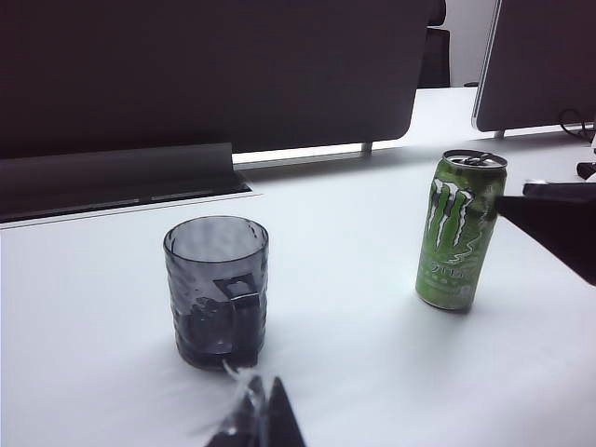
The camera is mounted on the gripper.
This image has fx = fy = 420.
Q: Which would the camera see as farther away: the spot at pixel (x=390, y=417) or the spot at pixel (x=188, y=133)? Return JSON.
A: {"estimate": "spot at pixel (x=188, y=133)"}
Q: From the camera, how far is the spot at pixel (x=170, y=46)? (Unit: cm) Return JSON.
A: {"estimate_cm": 62.4}
Q: Find the depth of the spot at pixel (x=294, y=158). (Unit: cm) Return JSON.
A: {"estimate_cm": 83.6}
Q: How far away does the spot at pixel (x=125, y=107) sit from the point where this was shot? (Unit: cm) Return JSON.
A: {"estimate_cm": 63.2}
Q: Estimate the true distance between the spot at pixel (x=145, y=313) and the spot at pixel (x=483, y=182). (Unit: cm) Return JSON.
A: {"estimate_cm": 31.1}
Q: Looking at this photo, what's the depth of the spot at pixel (x=483, y=182)? (Unit: cm) Return JSON.
A: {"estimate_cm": 33.9}
Q: Can you estimate how far the spot at pixel (x=390, y=417) is from the spot at pixel (x=188, y=133)? (Unit: cm) Return JSON.
A: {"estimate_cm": 55.0}
Q: Distance of the spot at pixel (x=145, y=313) from the lens? (Unit: cm) Return JSON.
A: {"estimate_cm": 38.3}
